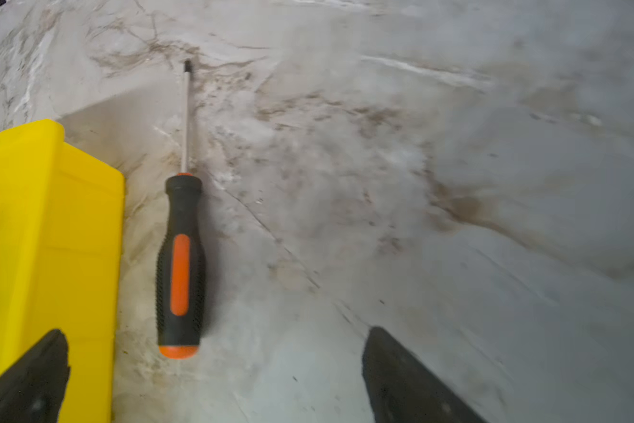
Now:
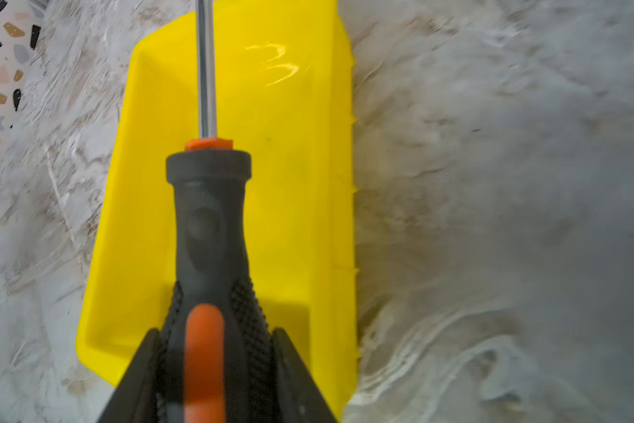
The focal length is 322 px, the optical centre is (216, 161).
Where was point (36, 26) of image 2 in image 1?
out of view
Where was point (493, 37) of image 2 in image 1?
[218, 180]
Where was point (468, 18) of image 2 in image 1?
[204, 159]
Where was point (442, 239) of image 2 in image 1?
[176, 387]
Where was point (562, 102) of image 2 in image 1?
[257, 247]
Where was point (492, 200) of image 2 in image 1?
[211, 344]
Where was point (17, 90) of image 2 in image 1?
out of view
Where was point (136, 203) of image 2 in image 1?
out of view
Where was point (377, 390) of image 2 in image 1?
out of view
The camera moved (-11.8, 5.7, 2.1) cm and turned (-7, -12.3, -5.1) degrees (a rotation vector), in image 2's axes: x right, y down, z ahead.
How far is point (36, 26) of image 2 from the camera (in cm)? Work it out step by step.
Same point in image 1: out of view, so can't triangulate
Estimated depth ~ 72.3 cm
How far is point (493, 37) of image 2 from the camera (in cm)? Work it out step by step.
Same point in image 1: (218, 180)
Lens distortion: small, but non-square pixels can throw off triangulation
Estimated depth ~ 19.3 cm
